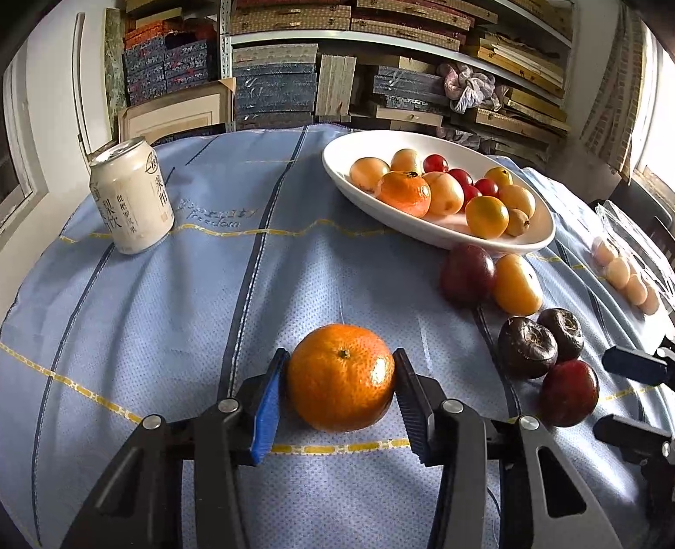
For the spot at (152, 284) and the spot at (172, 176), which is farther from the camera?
spot at (172, 176)

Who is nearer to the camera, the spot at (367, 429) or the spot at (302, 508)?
spot at (302, 508)

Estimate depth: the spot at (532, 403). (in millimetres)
114

